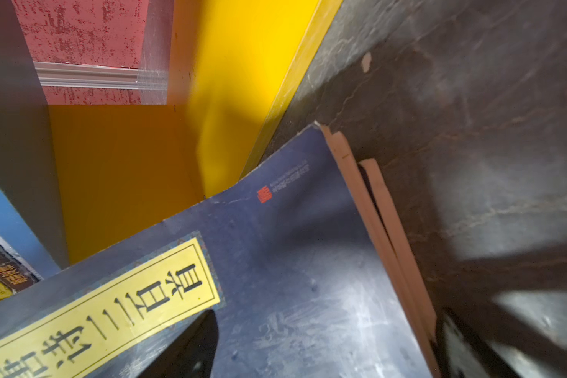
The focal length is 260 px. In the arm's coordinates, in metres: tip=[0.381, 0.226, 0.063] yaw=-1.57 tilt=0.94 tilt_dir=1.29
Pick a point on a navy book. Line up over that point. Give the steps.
Navy book: pixel (353, 366)
Spot straight below the gripper: (329, 320)
Gap right in the image ≈ 0.009 m
Gap up in the image ≈ -0.015 m
Image right, in the arm's axes = (cos(yaw), sin(yaw)) = (cos(-1.57), sin(-1.57)) = (0.001, -1.000)
Image up, in the arm's axes = (-sin(yaw), cos(yaw)) = (1.000, 0.001)
Move = gap right × image right + gap up × image up = 0.009 × (0.001, -1.000) + (-0.015) × (1.000, 0.001) = (-0.015, -0.009) m
Target = tip + move = (0.381, 0.226) + (-0.015, -0.009) = (0.366, 0.217) m
Distance to move = √((-0.015)² + (-0.009)²) = 0.017 m
Lined up already (within 0.02 m)? 0.017 < 0.02, so yes
